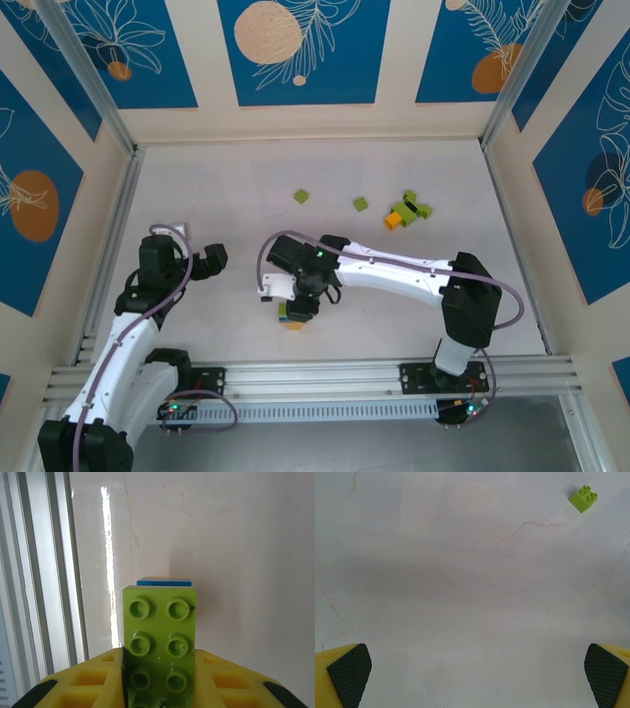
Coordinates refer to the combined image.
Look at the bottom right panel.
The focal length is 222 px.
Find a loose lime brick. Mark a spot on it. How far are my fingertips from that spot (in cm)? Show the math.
Where the fingertips would meet: at (477, 654), depth ≈ 9.4 cm
Loose lime brick: at (583, 498), depth ≈ 34.9 cm
Ahead = object depth − fingertip depth = 34.9 − 9.4 = 25.5 cm
Right of the fingertips ≈ 17.4 cm
Down from the fingertips ≈ -15.3 cm
Straight-line distance = √(ahead² + right² + down²) = √(25.5² + 17.4² + (-15.3)²) = 34.5 cm
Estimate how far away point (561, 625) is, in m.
0.269
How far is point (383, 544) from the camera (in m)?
0.234
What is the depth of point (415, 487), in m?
0.273
